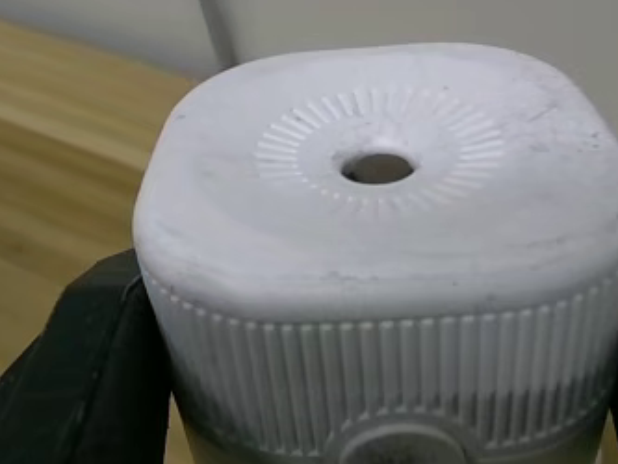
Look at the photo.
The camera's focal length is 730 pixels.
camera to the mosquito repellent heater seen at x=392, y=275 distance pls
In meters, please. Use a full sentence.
The mosquito repellent heater seen at x=392, y=275 is at a depth of 0.067 meters.
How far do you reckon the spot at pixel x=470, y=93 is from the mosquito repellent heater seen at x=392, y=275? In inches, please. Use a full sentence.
The estimated distance from the mosquito repellent heater seen at x=392, y=275 to the spot at pixel x=470, y=93 is 1.5 inches.
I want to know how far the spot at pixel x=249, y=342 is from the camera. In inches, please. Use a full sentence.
In this image, the depth of the spot at pixel x=249, y=342 is roughly 2.8 inches.
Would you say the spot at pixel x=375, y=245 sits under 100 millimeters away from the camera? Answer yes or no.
Yes
